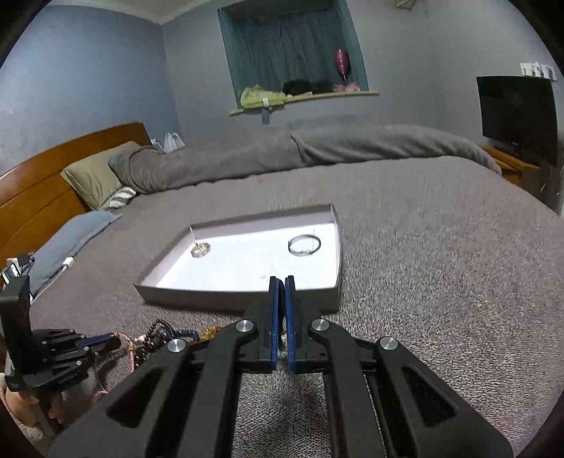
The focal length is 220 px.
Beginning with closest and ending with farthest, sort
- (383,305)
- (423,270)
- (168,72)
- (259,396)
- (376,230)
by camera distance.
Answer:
1. (259,396)
2. (383,305)
3. (423,270)
4. (376,230)
5. (168,72)

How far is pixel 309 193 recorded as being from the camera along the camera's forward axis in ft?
1.691

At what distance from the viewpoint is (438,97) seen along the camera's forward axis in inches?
58.92

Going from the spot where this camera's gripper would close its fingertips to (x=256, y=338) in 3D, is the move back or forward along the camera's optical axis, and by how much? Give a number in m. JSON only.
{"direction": "back", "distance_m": 0.053}

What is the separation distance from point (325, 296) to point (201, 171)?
0.834m

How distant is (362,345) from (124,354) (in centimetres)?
27.3

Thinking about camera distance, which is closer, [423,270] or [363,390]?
[363,390]

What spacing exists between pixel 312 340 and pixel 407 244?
0.254 meters

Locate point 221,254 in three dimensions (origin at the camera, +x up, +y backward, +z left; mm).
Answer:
(-40, -362, 100)

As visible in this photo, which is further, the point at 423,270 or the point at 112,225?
the point at 112,225

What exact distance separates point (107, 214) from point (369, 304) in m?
1.041

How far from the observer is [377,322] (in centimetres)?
17.7

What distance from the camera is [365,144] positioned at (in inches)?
26.33

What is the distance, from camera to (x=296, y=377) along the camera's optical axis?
0.148 m

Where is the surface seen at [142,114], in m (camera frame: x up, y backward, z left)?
(1.140, -1.576, 1.335)

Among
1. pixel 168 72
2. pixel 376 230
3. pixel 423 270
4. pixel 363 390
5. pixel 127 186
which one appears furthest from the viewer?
pixel 168 72

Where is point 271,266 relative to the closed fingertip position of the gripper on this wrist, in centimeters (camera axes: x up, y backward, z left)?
(-1.2, -17.0, 1.1)

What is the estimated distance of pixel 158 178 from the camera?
0.963 m

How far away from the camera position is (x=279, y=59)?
2169 millimetres

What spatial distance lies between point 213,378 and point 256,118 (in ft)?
7.970

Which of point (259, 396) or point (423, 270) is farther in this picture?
point (423, 270)

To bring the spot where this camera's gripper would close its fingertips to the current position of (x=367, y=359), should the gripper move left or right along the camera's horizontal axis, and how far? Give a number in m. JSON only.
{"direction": "right", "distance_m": 0.032}

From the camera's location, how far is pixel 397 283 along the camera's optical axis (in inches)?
8.40

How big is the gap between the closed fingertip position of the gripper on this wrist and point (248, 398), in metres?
0.102

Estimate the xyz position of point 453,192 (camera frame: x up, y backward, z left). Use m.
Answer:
(0.086, -0.359, -0.386)

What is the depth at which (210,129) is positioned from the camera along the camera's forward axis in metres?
2.221

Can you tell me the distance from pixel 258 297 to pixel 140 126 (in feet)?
6.712
